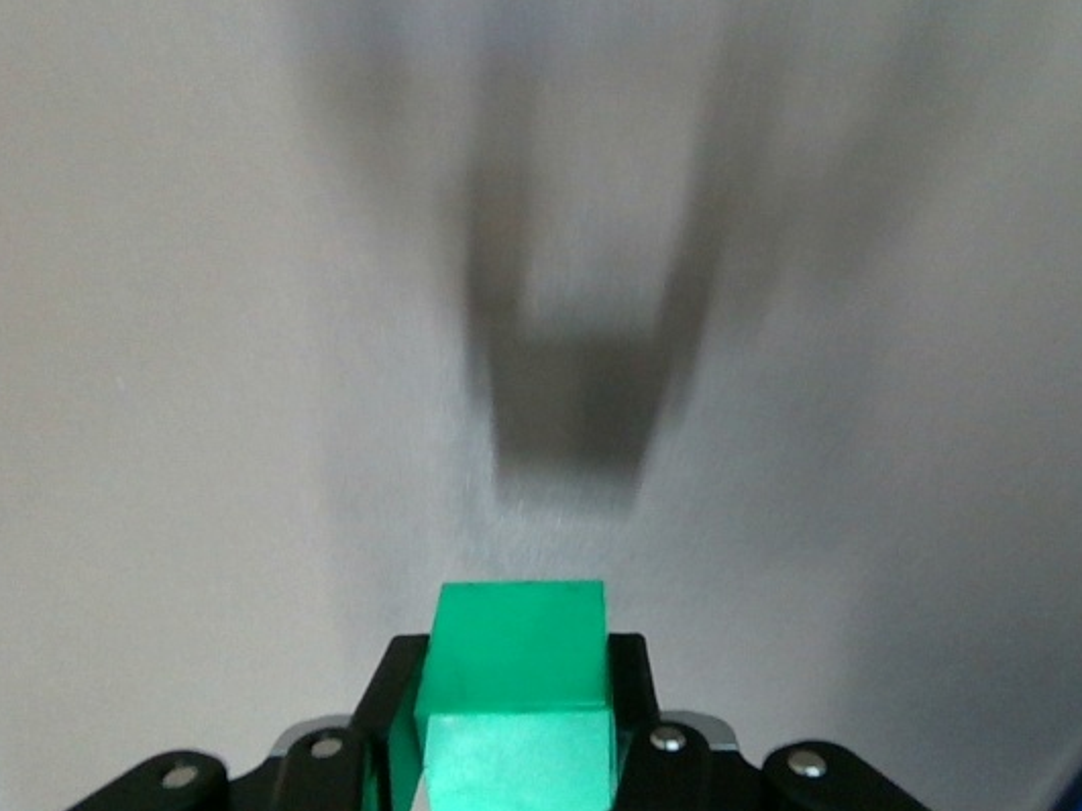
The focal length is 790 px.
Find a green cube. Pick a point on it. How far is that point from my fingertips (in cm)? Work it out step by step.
Where the fingertips would meet: pixel (517, 675), depth ~ 16.4 cm
Green cube: pixel (512, 710), depth ~ 13.5 cm
Ahead = object depth - fingertip depth = 13.5 - 16.4 = -2.9 cm
Right of the fingertips ~ 0.1 cm
Down from the fingertips ~ -0.5 cm
Total distance = sqrt(ahead**2 + right**2 + down**2) = sqrt((-2.9)**2 + 0.1**2 + (-0.5)**2) = 2.9 cm
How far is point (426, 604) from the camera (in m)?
0.231
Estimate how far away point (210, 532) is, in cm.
22.2
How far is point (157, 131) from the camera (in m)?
0.168
